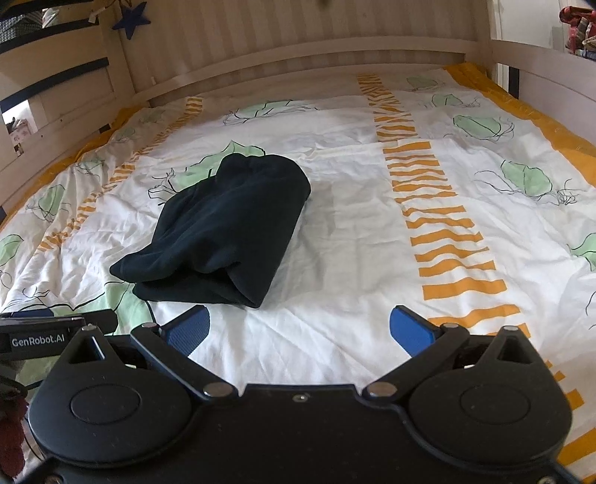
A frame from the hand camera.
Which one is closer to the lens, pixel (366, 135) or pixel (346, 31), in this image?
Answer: Pixel (366, 135) is nearer the lens.
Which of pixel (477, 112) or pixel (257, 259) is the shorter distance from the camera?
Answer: Looks like pixel (257, 259).
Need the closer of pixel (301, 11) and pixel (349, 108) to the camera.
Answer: Pixel (349, 108), I think.
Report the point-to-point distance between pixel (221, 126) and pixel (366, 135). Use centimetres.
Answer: Best guess: 57 centimeters.
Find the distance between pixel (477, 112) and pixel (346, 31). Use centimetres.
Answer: Around 77 centimeters, point to point.
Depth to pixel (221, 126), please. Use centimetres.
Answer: Its depth is about 91 centimeters.
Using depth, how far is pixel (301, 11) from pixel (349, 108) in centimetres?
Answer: It comes to 73 centimeters.
